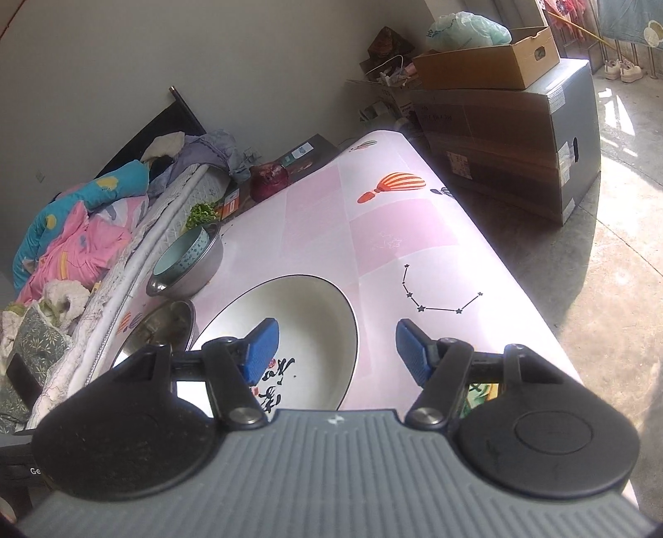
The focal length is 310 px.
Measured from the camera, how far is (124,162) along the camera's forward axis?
5.481 feet

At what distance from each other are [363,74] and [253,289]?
5.786 ft

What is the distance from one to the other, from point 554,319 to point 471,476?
2.372 feet

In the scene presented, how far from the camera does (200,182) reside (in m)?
1.374

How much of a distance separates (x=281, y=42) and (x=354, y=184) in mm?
1591

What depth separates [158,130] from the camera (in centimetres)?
162.5

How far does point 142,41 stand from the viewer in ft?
4.310

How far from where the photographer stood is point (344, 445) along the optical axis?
0.048 m

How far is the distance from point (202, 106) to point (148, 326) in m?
1.711

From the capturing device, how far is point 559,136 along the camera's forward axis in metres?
0.570

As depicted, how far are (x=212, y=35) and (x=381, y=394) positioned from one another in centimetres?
199.5

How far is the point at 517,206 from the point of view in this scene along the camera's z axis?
2.765 feet

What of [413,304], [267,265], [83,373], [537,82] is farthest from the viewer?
[537,82]

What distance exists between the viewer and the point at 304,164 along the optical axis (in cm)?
78.0

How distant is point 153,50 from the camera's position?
4.482 feet

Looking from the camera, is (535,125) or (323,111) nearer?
(535,125)

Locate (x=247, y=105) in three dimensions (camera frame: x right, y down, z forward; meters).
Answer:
(-0.534, -0.895, 1.680)

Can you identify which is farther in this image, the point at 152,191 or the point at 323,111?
the point at 323,111

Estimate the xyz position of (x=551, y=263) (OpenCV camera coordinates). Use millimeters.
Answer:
(563, 29, 664)

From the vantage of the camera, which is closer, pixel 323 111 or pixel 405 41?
pixel 405 41

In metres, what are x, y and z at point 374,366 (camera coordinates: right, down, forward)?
(0.027, 0.078, 0.201)

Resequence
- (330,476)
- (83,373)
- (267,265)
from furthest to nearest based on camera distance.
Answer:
(83,373)
(267,265)
(330,476)

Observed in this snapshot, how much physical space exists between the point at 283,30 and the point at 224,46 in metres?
0.361
